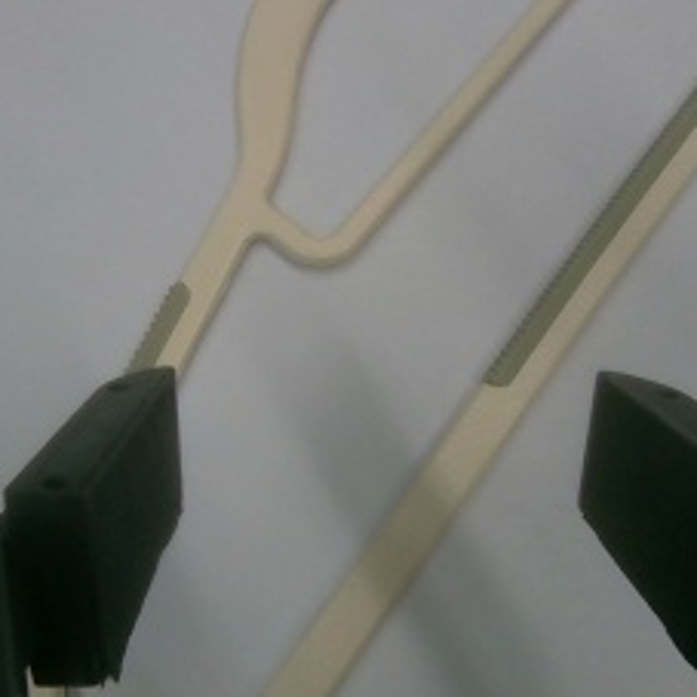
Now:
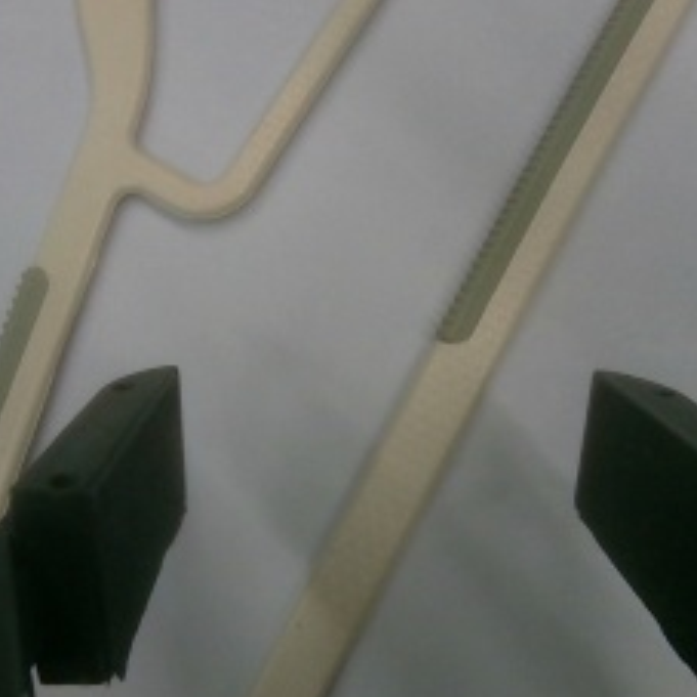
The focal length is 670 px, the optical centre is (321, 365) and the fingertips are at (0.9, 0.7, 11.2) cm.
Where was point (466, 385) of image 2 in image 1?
[503, 421]
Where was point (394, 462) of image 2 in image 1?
[435, 477]
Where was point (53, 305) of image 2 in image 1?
[191, 314]
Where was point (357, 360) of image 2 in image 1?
[419, 391]
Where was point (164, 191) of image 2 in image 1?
[287, 239]
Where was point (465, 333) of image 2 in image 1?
[507, 379]
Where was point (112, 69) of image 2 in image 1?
[258, 140]
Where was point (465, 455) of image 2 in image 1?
[494, 477]
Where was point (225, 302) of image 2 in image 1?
[321, 334]
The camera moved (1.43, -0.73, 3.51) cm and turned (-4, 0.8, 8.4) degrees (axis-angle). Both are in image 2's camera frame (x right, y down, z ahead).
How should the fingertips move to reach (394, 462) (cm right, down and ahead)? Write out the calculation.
Match in image 1: (435, 477)
Lens distortion: small
Without the rotation = (435, 477) rotated by (4, -0.8, -8.4) degrees = (436, 412)
Parallax in y = 412 - 462 = -50 px
Pixels from centre = 412 - 365 = 47 px
Depth = (focal length * move down - pixels from centre * move ahead) / parallax = (670 * (-0.73) - 47 * 3.51) / (-50) = (-489.1 - 164.97) / (-50) = -654.07 / (-50) = 13.1 cm
Right of the camera = (x - centre x) * depth / focal length = (394 - 321) * 13.1 / 670 = 1.4 cm
Down from the camera = (y - centre y) * depth / focal length = (462 - 365) * 13.1 / 670 = 1.9 cm
From the fingertips = (right, down, depth) - fingertips = (1.4, 1.9, 13.1) - (0.9, 0.7, 11.2) = (0.5, 1.2, 1.9) cm
Is that point where the fingertips would close? maybe
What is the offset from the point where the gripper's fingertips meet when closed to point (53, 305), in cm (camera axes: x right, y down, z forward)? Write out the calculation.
Match in image 1: (191, 314)
Lens distortion: small
Without the rotation = (191, 314) rotated by (4, -0.8, -8.4) degrees = (171, 287)
Parallax in x = 171 - 53 = 118 px
Pixels from centre = 171 - 321 = -150 px
Depth = (focal length * move right - pixels from centre * move ahead) / parallax = (670 * 1.43 - (-150) * 3.51) / 118 = (958.1 - (-526.5)) / 118 = 1484.6 / 118 = 12.6 cm
Right of the camera = (x - centre x) * depth / focal length = (53 - 321) * 12.6 / 670 = -5.0 cm
Down from the camera = (y - centre y) * depth / focal length = (305 - 365) * 12.6 / 670 = -1.1 cm
From the fingertips = (right, down, depth) - fingertips = (-5.0, -1.1, 12.6) - (0.9, 0.7, 11.2) = (-5.9, -1.8, 1.4) cm
Is that point where the fingertips would close? no
